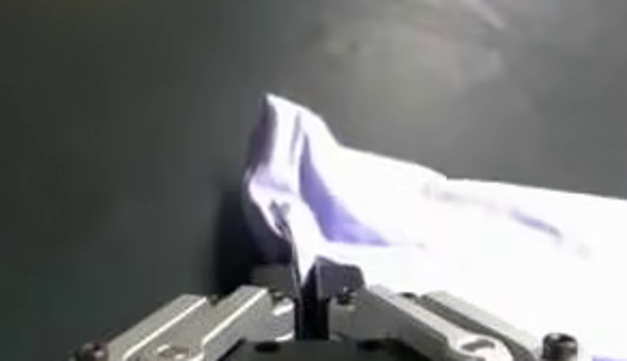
- Guess how far point [567, 114] is from the lens.
1. 0.377 meters
2. 0.668 meters
3. 0.213 meters
- 1. 0.377 meters
- How far from the camera would you say point [567, 80] is?
1. 0.408 meters
2. 0.629 meters
- 1. 0.408 meters
- Work out which of point [591, 84] and point [428, 280] is closer to the camera.
1. point [591, 84]
2. point [428, 280]
- 2. point [428, 280]
- Camera distance of point [398, 142]?
1. 0.325 meters
2. 0.549 meters
- 1. 0.325 meters
